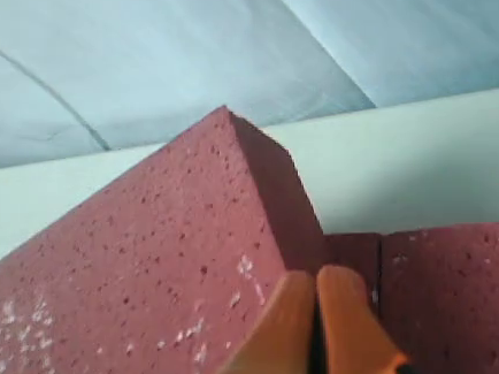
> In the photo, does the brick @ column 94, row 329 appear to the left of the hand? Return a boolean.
true
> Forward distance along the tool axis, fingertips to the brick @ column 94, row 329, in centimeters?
7.2
